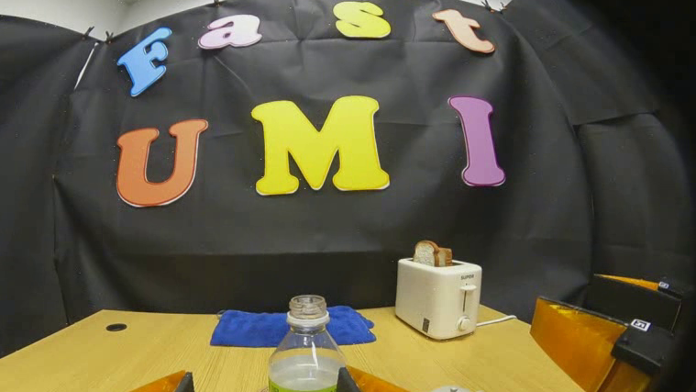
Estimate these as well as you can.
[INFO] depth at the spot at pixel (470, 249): 76.0 cm
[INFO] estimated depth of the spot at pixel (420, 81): 81.3 cm
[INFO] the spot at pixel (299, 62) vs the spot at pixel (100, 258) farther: the spot at pixel (299, 62)
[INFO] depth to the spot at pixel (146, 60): 74.9 cm
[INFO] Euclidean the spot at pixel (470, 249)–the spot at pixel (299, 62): 76.5 cm
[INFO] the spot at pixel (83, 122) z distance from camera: 62.5 cm
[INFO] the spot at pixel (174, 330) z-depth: 46.5 cm
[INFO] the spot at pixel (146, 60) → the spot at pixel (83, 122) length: 33.8 cm
